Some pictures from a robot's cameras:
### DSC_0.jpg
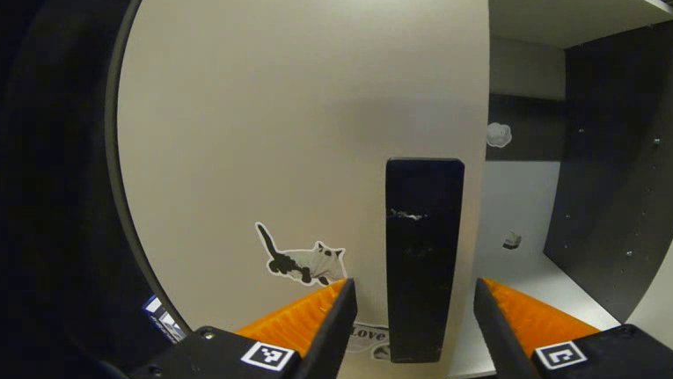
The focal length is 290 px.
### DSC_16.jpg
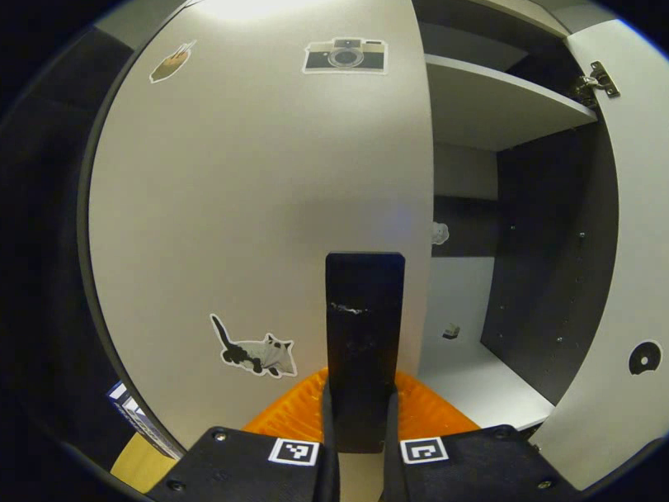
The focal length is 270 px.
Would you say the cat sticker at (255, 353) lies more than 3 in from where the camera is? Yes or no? Yes.
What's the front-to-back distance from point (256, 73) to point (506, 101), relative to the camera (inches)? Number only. 3.3
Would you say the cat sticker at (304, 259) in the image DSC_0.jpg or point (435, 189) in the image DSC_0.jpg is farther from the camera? cat sticker at (304, 259) in the image DSC_0.jpg
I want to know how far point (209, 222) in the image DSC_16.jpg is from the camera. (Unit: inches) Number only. 5.2
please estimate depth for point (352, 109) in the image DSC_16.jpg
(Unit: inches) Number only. 4.8
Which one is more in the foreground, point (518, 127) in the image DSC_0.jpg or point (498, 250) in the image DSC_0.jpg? point (518, 127) in the image DSC_0.jpg
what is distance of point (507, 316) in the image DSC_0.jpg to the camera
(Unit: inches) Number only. 3.7
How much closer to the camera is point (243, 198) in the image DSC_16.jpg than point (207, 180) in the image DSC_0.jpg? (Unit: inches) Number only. 1.2
